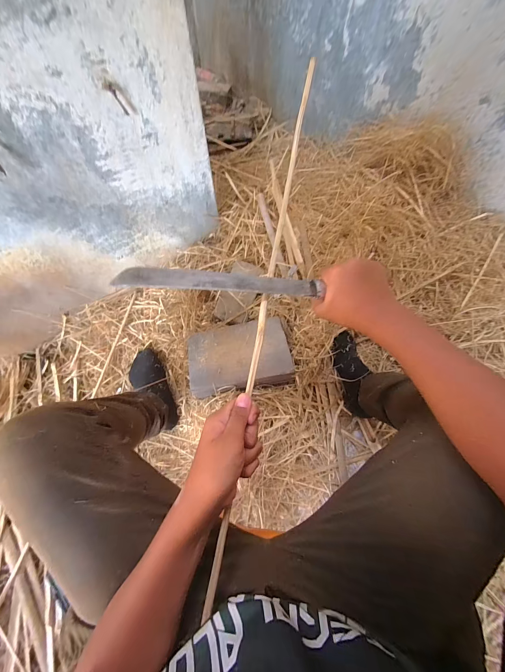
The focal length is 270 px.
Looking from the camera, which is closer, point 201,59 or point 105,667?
point 105,667

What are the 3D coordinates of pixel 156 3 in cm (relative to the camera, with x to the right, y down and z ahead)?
(-16.3, -56.6, 45.1)

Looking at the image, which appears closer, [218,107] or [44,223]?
[44,223]

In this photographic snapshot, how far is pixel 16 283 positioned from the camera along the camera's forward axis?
674 mm

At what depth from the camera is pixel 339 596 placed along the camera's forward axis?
0.318 metres

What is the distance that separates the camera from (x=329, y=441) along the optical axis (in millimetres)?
699

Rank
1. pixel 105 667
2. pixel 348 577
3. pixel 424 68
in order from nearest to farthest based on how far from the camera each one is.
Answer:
pixel 105 667 → pixel 348 577 → pixel 424 68

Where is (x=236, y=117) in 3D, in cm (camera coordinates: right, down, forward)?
(-8.3, -113.5, 137.6)

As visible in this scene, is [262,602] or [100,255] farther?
[100,255]

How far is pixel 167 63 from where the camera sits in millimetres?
519

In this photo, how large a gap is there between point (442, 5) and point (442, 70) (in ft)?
0.414

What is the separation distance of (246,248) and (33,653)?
3.595ft

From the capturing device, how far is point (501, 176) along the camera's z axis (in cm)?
74.0

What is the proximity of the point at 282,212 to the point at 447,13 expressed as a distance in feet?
2.655

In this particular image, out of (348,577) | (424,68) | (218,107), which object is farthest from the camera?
(218,107)

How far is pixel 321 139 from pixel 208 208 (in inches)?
28.11

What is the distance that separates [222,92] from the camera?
4.649ft

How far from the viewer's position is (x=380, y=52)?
2.713ft

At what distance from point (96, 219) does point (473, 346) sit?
101.8cm

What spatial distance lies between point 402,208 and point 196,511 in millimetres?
908

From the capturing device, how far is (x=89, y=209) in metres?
0.642

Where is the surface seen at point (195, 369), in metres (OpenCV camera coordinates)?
(-0.156, 0.090, 0.723)

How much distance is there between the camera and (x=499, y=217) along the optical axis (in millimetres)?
786
